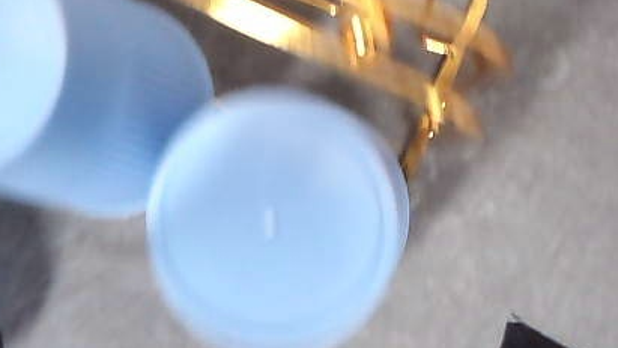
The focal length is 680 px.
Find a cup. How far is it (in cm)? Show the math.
Pixel: (278, 202)
Edges: (216, 346), (330, 104)
Apparent size = √((330 - 216)² + (346 - 104)²) = 268 px
True size ≈ 5.9 cm
Depth = focal length · true size / apparent size = 680 · 5.9 / 268 = 15.0 cm
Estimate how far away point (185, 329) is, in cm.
30.5
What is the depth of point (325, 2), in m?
0.28
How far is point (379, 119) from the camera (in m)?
0.28
